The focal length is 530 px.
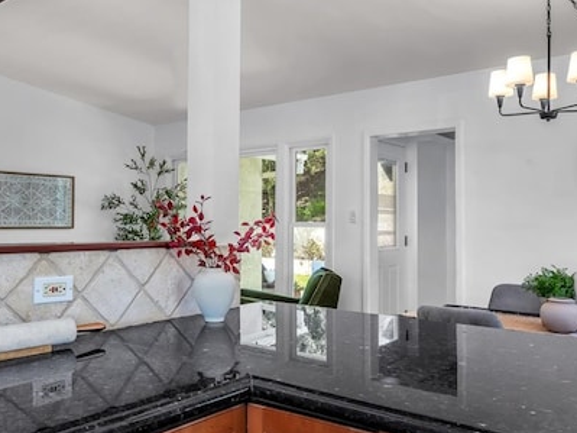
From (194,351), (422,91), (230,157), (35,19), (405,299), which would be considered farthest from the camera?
(405,299)

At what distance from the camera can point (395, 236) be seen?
5.24 meters

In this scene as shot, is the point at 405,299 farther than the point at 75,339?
Yes

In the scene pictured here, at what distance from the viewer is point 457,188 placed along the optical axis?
4188 millimetres

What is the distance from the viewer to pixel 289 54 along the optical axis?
13.0ft

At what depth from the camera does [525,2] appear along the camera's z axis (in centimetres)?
301

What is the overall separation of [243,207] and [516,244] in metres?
2.59

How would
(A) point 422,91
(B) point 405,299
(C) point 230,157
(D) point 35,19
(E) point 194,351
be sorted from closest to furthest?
(E) point 194,351 → (C) point 230,157 → (D) point 35,19 → (A) point 422,91 → (B) point 405,299

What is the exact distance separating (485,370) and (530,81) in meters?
1.96

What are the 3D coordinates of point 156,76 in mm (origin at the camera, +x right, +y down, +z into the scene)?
(-1179, -1253, 4622)

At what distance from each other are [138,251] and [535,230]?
3160 millimetres

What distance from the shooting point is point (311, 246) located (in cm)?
509

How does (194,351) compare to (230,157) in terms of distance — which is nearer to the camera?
(194,351)

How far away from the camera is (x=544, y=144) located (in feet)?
12.6

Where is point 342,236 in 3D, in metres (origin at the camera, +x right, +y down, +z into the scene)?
(0.47, 0.18, 4.77)

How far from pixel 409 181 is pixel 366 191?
0.90m

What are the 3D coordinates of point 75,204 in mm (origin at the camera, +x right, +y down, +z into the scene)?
(-2274, -123, 5455)

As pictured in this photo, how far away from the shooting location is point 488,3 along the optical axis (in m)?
3.05

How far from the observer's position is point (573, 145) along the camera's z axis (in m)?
3.74

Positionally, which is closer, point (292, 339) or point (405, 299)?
point (292, 339)

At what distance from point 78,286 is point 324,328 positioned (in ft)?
2.29

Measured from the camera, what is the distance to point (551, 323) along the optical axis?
8.68ft

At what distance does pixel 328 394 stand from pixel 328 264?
394 cm
